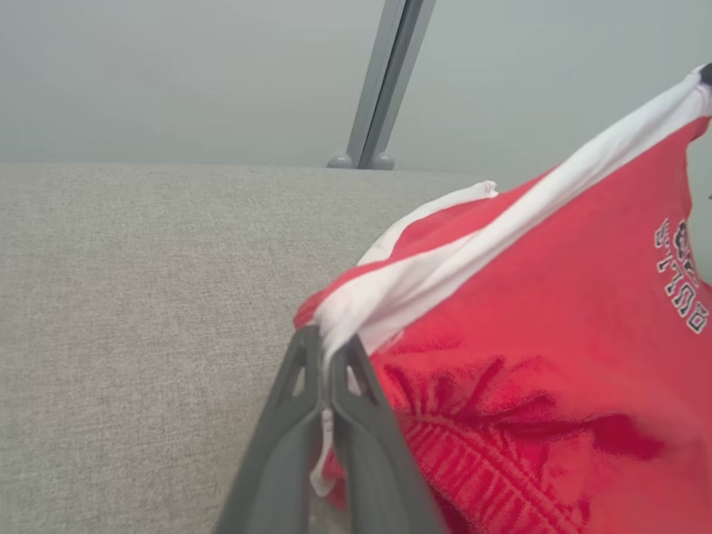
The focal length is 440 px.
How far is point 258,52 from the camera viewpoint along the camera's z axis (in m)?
0.534

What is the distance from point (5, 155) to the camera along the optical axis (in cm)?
48.6

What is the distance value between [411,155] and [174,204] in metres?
0.535

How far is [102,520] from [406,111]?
2.153ft

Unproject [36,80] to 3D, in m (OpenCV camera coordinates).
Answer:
(-0.334, -0.196, 0.456)

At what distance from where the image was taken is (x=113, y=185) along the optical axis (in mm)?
263

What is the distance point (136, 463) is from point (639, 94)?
95.7 cm

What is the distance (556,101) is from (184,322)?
761 mm

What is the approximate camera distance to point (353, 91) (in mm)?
619

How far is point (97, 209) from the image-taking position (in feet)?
0.787

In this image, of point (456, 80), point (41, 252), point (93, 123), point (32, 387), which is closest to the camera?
point (32, 387)

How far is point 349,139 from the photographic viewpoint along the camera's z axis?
0.669 m

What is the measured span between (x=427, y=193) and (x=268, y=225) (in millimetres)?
142

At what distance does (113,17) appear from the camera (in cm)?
45.3

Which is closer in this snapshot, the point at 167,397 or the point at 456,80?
the point at 167,397

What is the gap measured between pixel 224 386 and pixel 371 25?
537 mm

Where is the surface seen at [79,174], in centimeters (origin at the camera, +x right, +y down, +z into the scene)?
(-16.8, -5.6, 26.5)

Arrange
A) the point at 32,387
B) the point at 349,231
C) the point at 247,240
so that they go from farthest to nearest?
the point at 349,231 > the point at 247,240 > the point at 32,387

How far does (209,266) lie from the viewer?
219 millimetres

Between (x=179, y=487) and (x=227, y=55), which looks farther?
(x=227, y=55)

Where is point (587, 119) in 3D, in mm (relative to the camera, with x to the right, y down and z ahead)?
(406, -258, 813)

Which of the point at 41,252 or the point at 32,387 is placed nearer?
the point at 32,387

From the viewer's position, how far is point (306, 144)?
0.639 metres
